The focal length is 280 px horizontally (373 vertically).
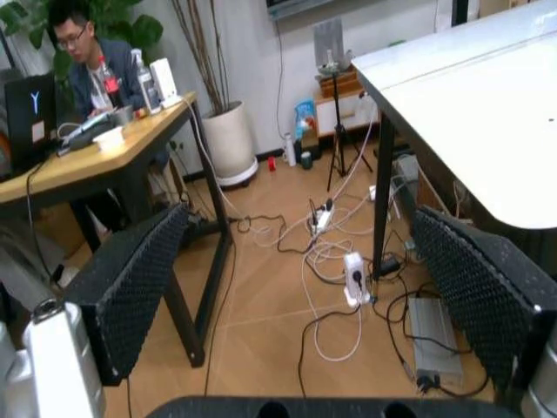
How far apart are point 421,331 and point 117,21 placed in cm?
233.2

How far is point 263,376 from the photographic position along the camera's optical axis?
1.08 m

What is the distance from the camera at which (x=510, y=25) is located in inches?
24.00

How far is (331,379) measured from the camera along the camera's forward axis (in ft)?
3.31

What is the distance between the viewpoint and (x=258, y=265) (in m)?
1.58

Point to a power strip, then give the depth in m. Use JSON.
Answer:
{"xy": [353, 273], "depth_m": 1.161}

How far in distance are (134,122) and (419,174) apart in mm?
1312

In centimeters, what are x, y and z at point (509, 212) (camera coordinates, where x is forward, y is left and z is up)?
(22.0, -18.1, -0.2)

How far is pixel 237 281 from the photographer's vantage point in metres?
1.52

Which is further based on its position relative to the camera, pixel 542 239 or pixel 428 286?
pixel 428 286

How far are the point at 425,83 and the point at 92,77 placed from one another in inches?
74.57

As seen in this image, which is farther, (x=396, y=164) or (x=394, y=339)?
(x=396, y=164)

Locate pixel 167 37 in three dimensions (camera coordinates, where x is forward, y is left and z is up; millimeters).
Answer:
(2372, 935, 1079)

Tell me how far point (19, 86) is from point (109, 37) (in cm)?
101.1

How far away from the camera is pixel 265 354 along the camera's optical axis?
3.771 feet

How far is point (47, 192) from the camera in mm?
925

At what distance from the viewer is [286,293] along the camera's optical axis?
4.466ft
